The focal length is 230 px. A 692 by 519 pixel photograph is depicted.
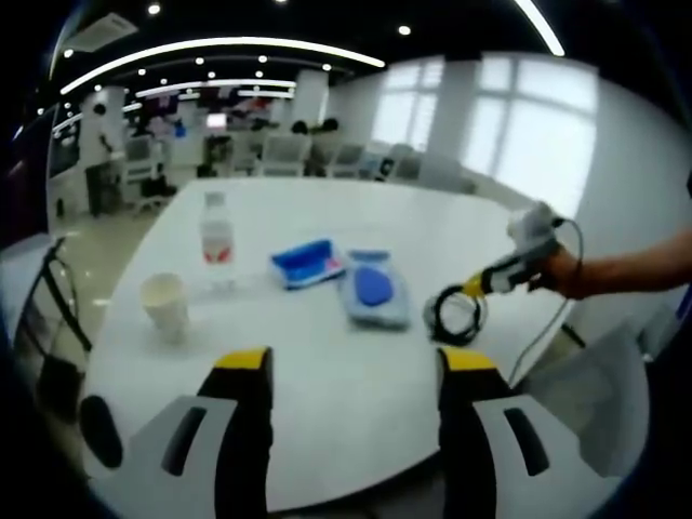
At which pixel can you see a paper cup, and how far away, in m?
(164, 304), 0.201 m

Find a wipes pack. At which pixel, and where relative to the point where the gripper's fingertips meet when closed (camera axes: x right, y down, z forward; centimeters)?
(373,293), offset (3.8, 2.0, 29.2)

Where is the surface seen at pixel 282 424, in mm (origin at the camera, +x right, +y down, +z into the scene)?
(-79, 187, 194)

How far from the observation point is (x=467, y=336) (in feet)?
1.14

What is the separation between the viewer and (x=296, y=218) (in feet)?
2.17

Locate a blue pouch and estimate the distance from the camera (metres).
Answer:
(306, 262), 0.441 metres

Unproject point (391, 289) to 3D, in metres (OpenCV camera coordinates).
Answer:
(0.073, 0.066, 0.436)

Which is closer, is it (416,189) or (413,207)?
(413,207)

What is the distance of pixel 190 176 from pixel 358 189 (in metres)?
3.71

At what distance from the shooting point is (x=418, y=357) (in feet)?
1.03

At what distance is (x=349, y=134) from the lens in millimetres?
5060

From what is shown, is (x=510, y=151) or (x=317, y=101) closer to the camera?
(x=510, y=151)

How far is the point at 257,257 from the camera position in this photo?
1.504ft

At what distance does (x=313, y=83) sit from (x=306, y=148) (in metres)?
3.83

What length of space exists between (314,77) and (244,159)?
3733 millimetres

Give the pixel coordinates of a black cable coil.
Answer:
(454, 318)

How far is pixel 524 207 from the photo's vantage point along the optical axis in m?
1.91

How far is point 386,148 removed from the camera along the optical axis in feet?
13.06

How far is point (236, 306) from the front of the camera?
331mm

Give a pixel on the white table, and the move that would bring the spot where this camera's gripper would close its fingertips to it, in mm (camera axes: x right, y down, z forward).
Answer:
(324,378), offset (-34, 107, 137)

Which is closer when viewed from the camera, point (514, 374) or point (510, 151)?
point (514, 374)
